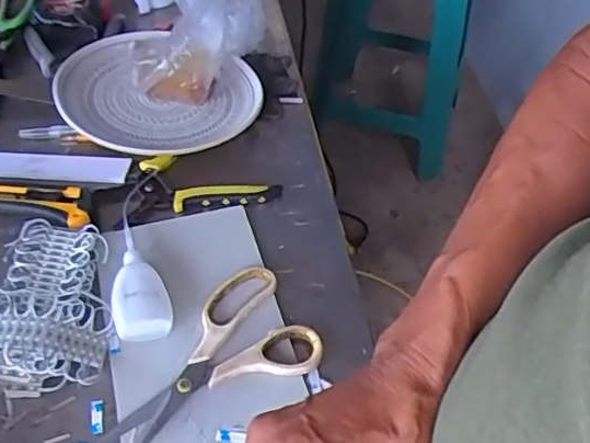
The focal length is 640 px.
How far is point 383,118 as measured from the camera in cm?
168.3

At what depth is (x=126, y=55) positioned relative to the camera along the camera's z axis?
0.693 metres

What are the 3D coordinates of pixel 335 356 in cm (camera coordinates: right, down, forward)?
(3.2, 10.7, 50.7)

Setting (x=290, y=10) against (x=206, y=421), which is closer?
(x=206, y=421)

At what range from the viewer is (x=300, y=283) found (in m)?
0.548

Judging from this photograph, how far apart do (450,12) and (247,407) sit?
4.132 feet

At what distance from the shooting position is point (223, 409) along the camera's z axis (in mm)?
469

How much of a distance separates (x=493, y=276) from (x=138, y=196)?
0.367 metres

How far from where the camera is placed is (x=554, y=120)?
365 mm

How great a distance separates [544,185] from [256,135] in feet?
1.174

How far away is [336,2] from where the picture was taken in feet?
5.137

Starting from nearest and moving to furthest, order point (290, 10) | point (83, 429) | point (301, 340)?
point (83, 429)
point (301, 340)
point (290, 10)

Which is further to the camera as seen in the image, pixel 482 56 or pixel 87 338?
pixel 482 56

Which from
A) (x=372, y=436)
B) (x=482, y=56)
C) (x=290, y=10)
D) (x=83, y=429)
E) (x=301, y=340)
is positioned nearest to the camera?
(x=372, y=436)

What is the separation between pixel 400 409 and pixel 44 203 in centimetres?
40.4

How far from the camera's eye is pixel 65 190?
57.8 cm

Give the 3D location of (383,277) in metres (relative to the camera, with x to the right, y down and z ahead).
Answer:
(0.203, 0.129, 1.464)

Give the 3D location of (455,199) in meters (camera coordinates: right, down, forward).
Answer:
(0.417, -0.058, 1.662)

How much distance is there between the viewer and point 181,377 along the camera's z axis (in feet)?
1.560

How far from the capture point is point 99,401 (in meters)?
0.469

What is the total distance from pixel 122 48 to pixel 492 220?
49.3 cm

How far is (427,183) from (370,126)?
0.683 ft

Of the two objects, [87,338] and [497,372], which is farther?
[87,338]
